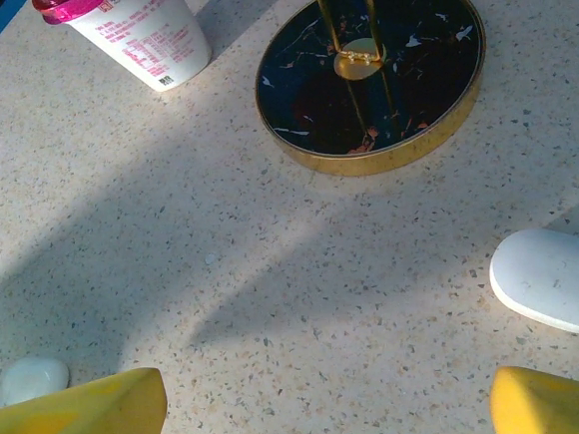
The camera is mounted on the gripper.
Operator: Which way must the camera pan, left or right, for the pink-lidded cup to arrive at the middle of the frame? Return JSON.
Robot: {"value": "left"}
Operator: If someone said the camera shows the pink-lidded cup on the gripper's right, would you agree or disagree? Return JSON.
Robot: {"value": "disagree"}
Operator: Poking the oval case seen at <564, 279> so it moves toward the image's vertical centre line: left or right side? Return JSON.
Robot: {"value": "right"}
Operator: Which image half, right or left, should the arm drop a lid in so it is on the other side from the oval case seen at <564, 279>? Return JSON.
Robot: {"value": "left"}
